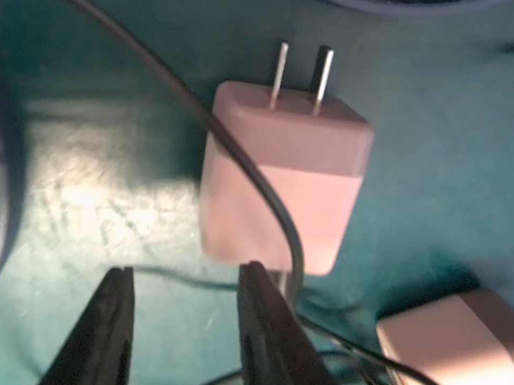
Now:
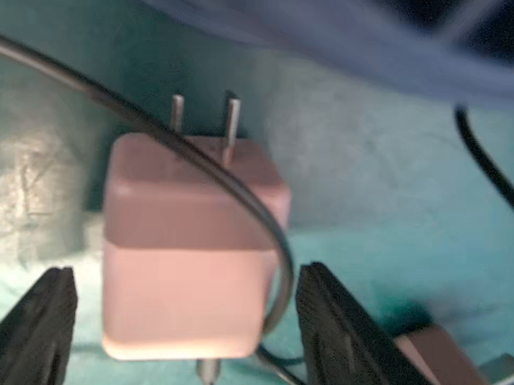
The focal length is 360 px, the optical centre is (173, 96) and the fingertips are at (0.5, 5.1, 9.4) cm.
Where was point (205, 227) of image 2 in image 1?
[301, 149]
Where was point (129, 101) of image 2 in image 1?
[240, 47]
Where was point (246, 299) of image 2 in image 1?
[330, 219]
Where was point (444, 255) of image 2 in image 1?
[497, 223]
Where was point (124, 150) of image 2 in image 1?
[229, 89]
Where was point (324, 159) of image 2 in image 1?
[398, 119]
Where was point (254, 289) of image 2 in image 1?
[339, 211]
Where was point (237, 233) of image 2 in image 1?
[328, 159]
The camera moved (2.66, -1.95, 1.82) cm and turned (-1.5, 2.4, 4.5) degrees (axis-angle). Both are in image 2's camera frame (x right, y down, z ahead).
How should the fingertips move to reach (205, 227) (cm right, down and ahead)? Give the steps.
Match in image 1: (301, 149)
Lens distortion: small
Corrected for the turn = (301, 149) rotated by (1.5, -2.4, -4.5) degrees = (287, 129)
Parallax in y = 129 - 227 = -98 px
Pixels from centre = 129 - 96 = 33 px
Depth = (focal length · move down - pixels from centre · move ahead) / parallax = (360 · (-1.95) - 33 · 1.82) / (-98) = (-702 - 60.06) / (-98) = -762.06 / (-98) = 7.8 cm
Right of the camera ≈ 0.7 cm
Down from the camera ≈ 2.6 cm
From the fingertips = (right, down, depth) - fingertips = (0.7, 2.6, 7.8) - (0.5, 5.1, 9.4) = (0.2, -2.5, -1.6) cm
Between the fingers? no
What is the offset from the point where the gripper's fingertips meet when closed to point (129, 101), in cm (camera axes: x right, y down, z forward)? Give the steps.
Match in image 1: (240, 47)
Lens distortion: small
Corrected for the turn = (240, 47) rotated by (1.5, -2.4, -4.5) degrees = (220, 33)
Parallax in x = 220 - 129 = 91 px
Pixels from centre = 220 - 173 = 47 px
Depth = (focal length · move right - pixels from centre · move ahead) / parallax = (360 · 2.66 - 47 · 1.82) / 91 = (957.6 - 85.54) / 91 = 872.06 / 91 = 9.6 cm
Right of the camera = (x - centre x) · depth / focal length = (129 - 173) · 9.6 / 360 = -1.2 cm
Down from the camera = (y - centre y) · depth / focal length = (101 - 96) · 9.6 / 360 = 0.1 cm
From the fingertips = (right, down, depth) - fingertips = (-1.2, 0.1, 9.6) - (0.5, 5.1, 9.4) = (-1.7, -5.0, 0.2) cm
Between the fingers? no
